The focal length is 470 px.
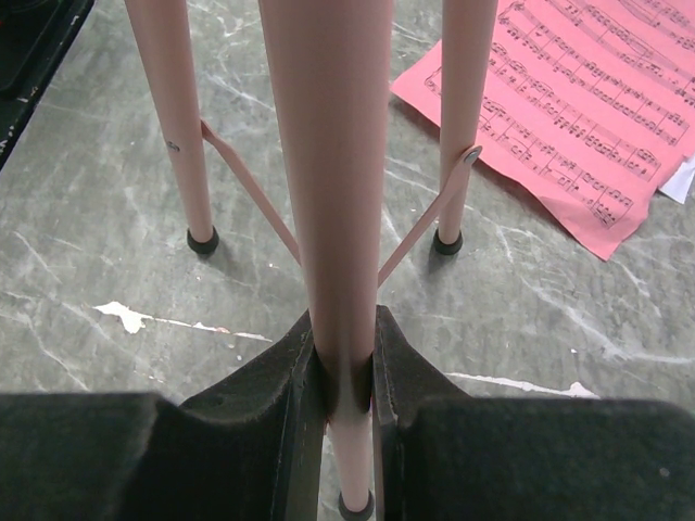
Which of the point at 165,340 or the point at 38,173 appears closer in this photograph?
the point at 165,340

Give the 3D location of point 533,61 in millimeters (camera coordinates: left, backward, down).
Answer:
(-155, -383, -166)

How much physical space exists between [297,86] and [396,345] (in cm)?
6.4

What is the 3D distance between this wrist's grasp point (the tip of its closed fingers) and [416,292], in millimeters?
173

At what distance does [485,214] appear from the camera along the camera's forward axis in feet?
1.116

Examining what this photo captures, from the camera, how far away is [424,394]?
0.256 feet

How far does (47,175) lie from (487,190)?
318 millimetres

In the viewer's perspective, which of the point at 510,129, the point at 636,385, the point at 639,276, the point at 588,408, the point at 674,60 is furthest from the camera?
the point at 674,60

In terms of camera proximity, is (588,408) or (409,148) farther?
(409,148)

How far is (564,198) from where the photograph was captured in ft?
1.089

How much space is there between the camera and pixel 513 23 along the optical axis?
393 millimetres

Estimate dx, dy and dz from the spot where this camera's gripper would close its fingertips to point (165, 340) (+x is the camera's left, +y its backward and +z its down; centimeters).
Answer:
(11.5, -15.2, 3.2)

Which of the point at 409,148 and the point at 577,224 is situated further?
the point at 409,148

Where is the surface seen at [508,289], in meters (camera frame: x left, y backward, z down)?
(-0.111, -0.319, 0.020)

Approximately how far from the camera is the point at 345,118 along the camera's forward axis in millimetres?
62

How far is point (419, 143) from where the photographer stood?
0.361m

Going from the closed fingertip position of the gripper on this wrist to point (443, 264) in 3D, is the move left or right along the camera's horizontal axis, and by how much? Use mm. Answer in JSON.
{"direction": "right", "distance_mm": 66}

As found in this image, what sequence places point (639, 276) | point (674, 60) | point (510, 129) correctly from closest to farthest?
point (639, 276) < point (510, 129) < point (674, 60)

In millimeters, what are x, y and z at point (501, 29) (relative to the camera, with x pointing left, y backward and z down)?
(-130, -390, -195)

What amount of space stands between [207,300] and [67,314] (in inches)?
3.44

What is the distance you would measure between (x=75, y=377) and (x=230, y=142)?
18.9 centimetres

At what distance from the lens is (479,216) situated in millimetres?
339

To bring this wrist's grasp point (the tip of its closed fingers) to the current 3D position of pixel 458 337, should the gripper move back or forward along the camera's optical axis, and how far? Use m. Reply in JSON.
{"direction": "forward", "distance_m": 0.157}

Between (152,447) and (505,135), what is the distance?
0.362 metres

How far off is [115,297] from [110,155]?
4.37 inches

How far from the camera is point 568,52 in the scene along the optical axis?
1.278 feet

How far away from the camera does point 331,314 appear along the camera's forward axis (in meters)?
0.093
